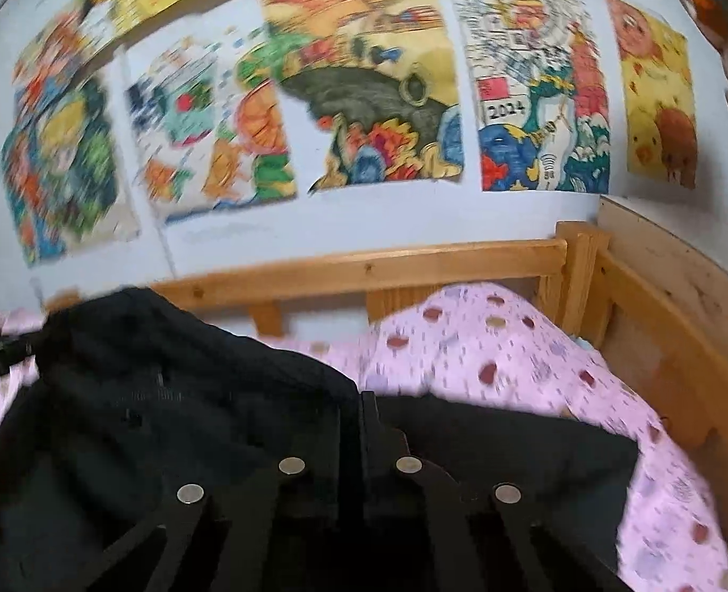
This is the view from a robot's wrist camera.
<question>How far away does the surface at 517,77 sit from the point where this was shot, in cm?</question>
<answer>Around 37.2 cm</answer>
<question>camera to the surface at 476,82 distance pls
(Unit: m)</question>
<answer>Around 0.383 m</answer>
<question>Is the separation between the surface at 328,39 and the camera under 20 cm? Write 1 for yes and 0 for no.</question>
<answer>0</answer>
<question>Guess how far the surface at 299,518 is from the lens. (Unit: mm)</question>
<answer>Around 60 mm</answer>
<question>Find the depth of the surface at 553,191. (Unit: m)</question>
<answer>Around 0.450 m</answer>
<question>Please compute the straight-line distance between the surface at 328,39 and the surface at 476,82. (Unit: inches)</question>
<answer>Around 8.6 in</answer>
